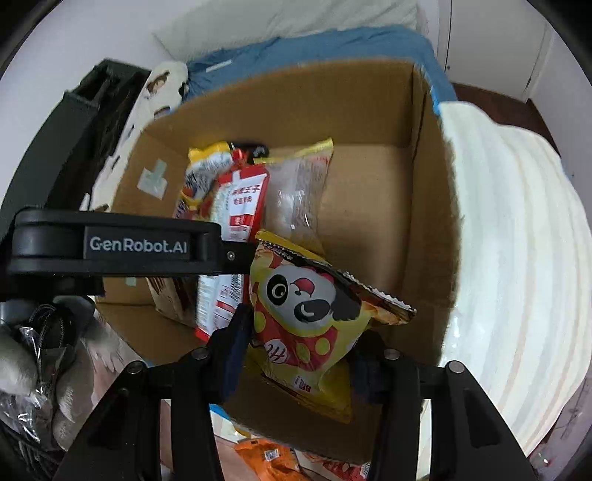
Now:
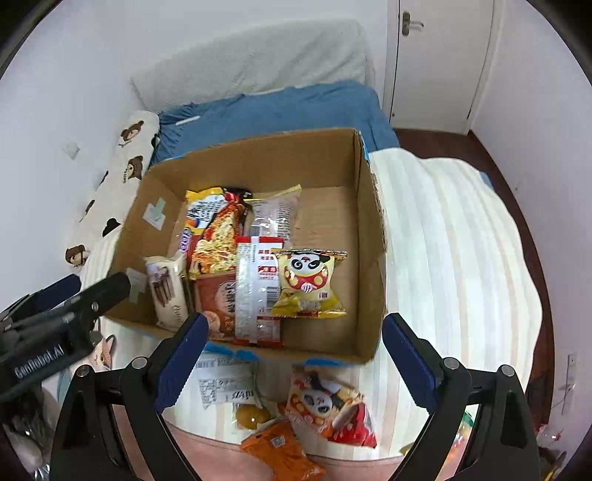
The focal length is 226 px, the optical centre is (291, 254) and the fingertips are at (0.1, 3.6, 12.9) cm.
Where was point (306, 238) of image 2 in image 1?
[335, 221]
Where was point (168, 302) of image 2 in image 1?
[161, 291]
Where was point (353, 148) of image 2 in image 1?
[411, 91]
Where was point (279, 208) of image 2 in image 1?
[298, 176]
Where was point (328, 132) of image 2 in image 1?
[378, 64]
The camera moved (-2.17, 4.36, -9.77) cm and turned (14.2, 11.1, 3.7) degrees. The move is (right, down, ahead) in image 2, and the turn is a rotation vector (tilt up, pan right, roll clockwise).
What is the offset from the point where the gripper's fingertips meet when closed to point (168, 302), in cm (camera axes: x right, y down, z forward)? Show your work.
Same point in image 1: (161, 291)
Lens distortion: large, but it has little effect on this depth
With the camera's turn undone = (161, 291) rotated by (-14.2, -11.1, -3.7) degrees = (84, 376)
Disparity in x = 84 − 168 = -84 px
Pixels from centre = 84 − 291 = -207 px
Depth = (focal length × move right − pixels from centre × move ahead) / disparity = (226 × (-2.17) − (-207) × (-9.77)) / (-84) = (-490.42 − 2022.39) / (-84) = -2512.81 / (-84) = 29.9 cm
Right of the camera ≈ -18.6 cm
Down from the camera ≈ 7.3 cm
Offset = (right, down, depth) − fingertips = (-18.6, 7.3, 29.9) − (0.1, 3.6, 12.9) = (-18.7, 3.7, 17.0) cm
Between the fingers? no
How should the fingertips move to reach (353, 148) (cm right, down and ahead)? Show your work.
Same point in image 1: (411, 91)
Lens distortion: too large to triangulate
Estimated depth ≈ 27.4 cm
Right of the camera ≈ 8.4 cm
Down from the camera ≈ -14.3 cm
Offset = (right, down, depth) − fingertips = (8.4, -14.3, 27.4) − (0.1, 3.6, 12.9) = (8.3, -17.9, 14.5) cm
Between the fingers? no
